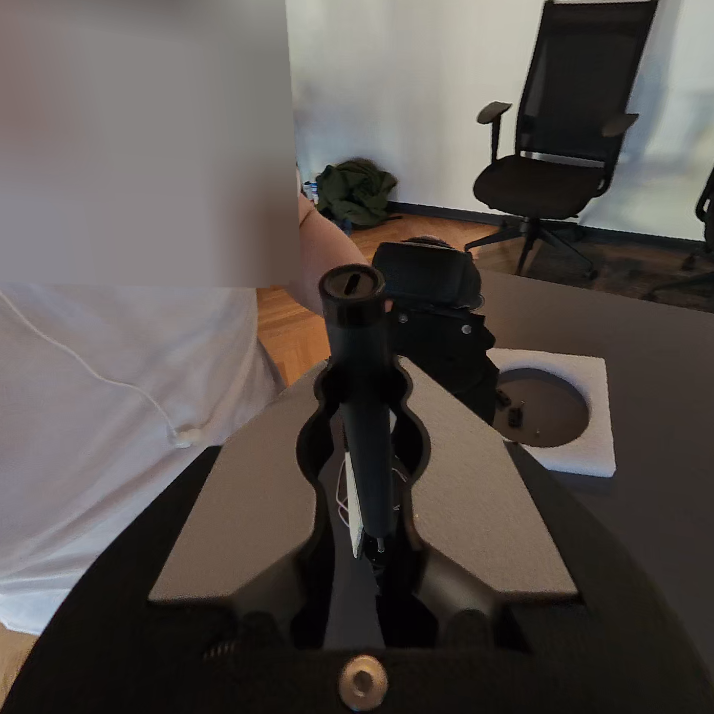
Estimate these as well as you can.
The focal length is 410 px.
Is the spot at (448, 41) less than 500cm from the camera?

yes

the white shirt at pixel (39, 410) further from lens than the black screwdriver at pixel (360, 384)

yes

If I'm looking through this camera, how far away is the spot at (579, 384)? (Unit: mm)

351mm

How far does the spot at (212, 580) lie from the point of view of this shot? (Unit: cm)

6.3cm

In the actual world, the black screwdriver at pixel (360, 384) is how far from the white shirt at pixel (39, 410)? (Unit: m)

0.218m

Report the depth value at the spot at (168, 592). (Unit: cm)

6.2cm

